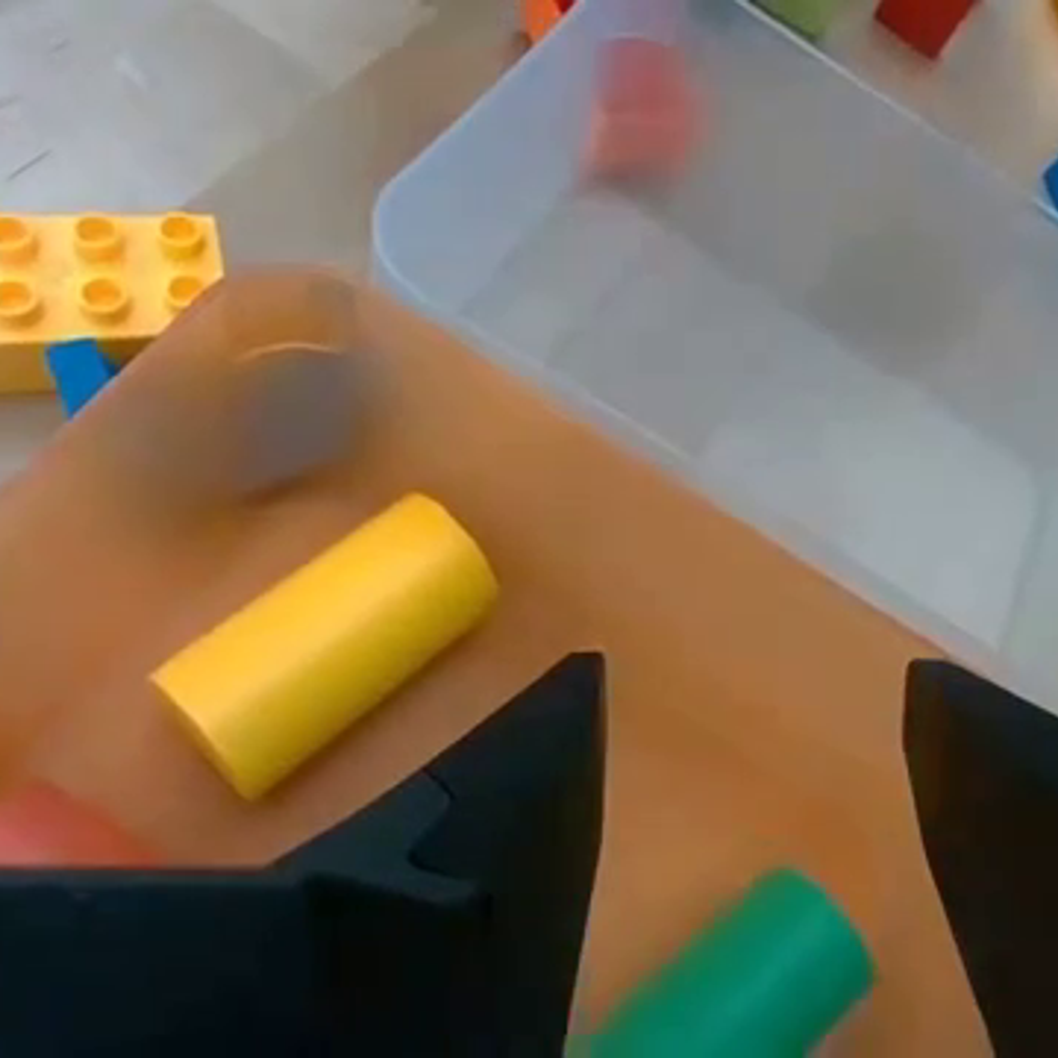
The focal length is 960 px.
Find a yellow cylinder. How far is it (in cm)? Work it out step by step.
Position in the image: (295, 665)
Edges: (198, 739), (469, 537)
Size in the image = sqrt((469 - 198)^2 + (739 - 537)^2) = 338 px
Real size ≈ 6.0 cm
Distance from the camera = focal length * real size / size in the image = 960 * 6.0 / 338 = 17.0 cm
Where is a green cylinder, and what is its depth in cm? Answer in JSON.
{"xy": [750, 994], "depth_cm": 17.2}
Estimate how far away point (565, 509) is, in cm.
18.8
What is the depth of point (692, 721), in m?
0.220
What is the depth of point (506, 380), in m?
0.168
